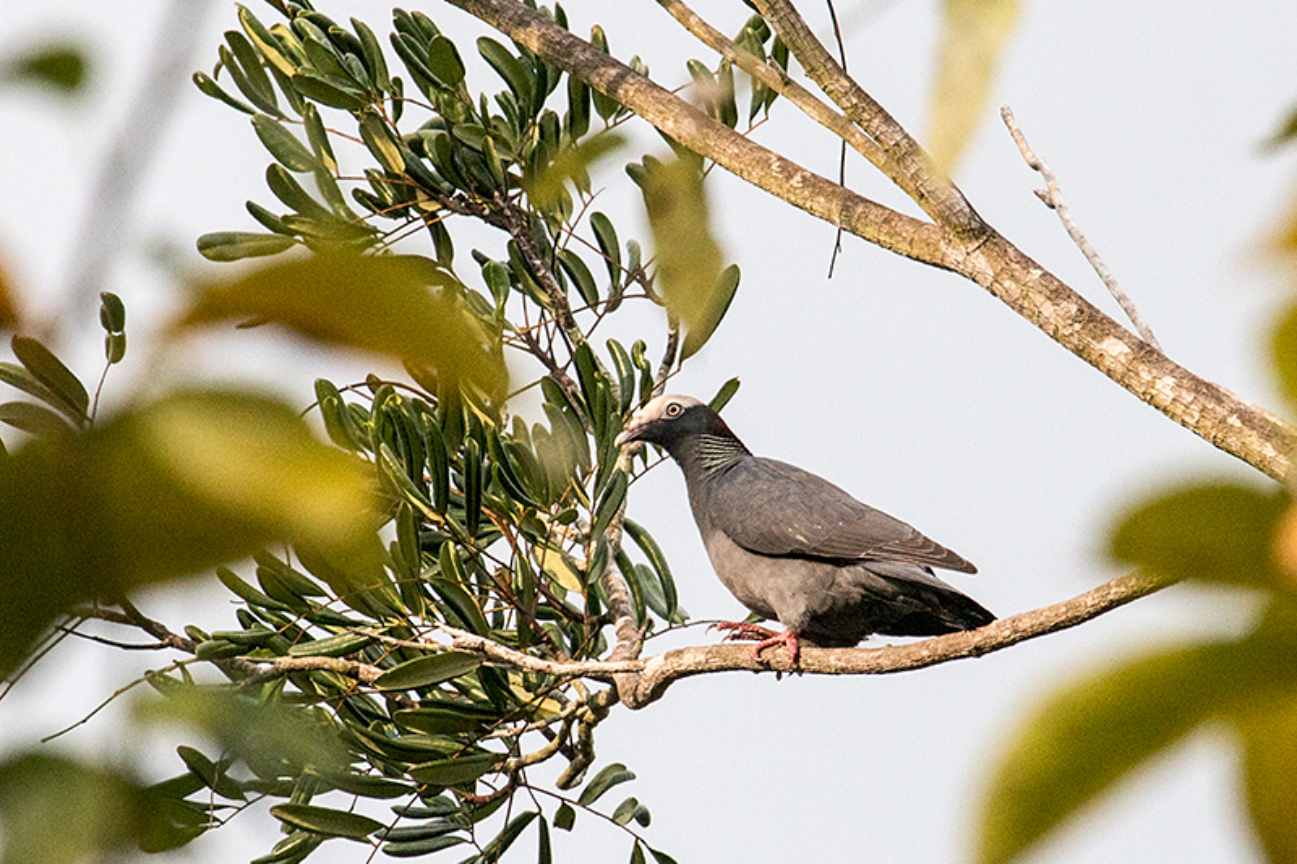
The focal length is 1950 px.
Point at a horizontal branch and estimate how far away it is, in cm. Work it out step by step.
Pixel: (894, 657)
Edges: (453, 644), (1166, 585)
Apparent size = √((1166 - 453)² + (644 - 585)²) = 715 px
Physical size ≈ 48.1 cm
Depth = focal length · physical size / apparent size = 1950 · 48.1 / 715 = 131.2 cm
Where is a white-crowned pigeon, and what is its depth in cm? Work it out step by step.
Pixel: (803, 543)
Edges: (628, 427), (975, 628)
Apparent size = √((975 - 628)² + (628 - 427)²) = 401 px
Physical size ≈ 34.0 cm
Depth = focal length · physical size / apparent size = 1950 · 34.0 / 401 = 165.3 cm
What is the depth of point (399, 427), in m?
1.34
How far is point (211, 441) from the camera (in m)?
0.61
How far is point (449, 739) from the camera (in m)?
1.38
